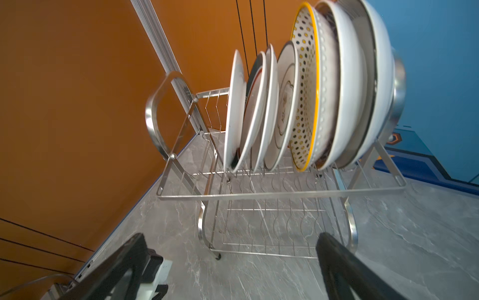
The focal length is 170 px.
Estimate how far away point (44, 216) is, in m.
0.47
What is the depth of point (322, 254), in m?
0.09
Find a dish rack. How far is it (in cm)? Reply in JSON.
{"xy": [268, 211], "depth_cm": 51.7}
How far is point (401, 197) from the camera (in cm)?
45.9
